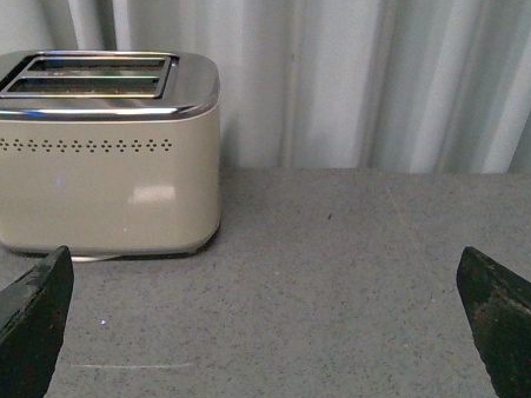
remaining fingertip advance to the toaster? 28.7 cm
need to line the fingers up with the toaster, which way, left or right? Left
